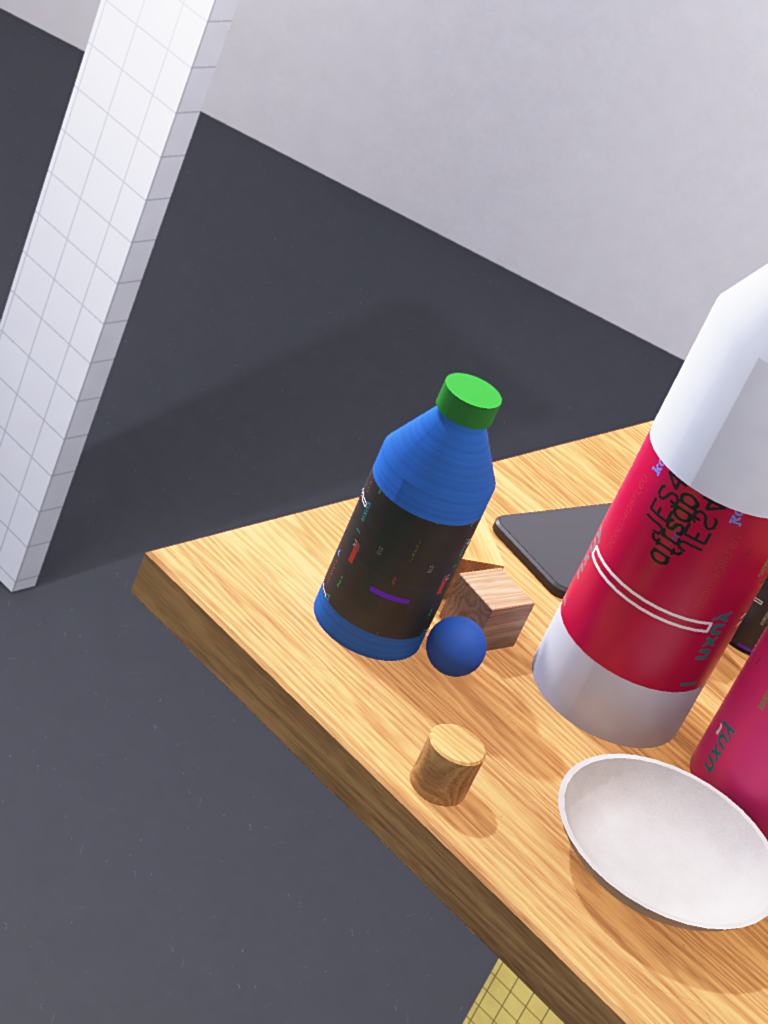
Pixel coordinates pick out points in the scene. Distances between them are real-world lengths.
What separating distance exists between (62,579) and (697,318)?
5.171 feet

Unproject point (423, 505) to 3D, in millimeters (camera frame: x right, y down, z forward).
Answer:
(20, -3, 1061)

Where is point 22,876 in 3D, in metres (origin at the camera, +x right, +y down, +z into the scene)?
(-0.378, 0.381, 2.239)

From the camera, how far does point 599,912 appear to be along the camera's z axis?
101.2cm

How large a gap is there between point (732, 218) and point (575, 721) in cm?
274.4

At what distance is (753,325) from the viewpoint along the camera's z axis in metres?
1.018

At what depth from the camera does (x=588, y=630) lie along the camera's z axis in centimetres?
111.0

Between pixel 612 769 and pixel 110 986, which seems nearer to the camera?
pixel 612 769

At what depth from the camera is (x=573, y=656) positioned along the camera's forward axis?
44.11 inches

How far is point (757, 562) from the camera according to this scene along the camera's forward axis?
1.073 m

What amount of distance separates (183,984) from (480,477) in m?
1.263

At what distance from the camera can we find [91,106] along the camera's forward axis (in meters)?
2.363

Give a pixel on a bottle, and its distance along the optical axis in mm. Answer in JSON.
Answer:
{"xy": [412, 525], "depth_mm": 1068}

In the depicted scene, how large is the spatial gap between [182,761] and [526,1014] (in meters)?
0.645

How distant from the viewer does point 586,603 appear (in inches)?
43.75

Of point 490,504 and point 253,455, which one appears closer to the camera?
point 490,504

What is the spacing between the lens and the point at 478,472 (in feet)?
3.495

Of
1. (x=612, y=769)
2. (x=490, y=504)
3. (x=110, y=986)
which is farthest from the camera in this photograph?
(x=110, y=986)

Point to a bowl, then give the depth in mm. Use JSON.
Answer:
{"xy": [665, 842], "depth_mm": 1068}
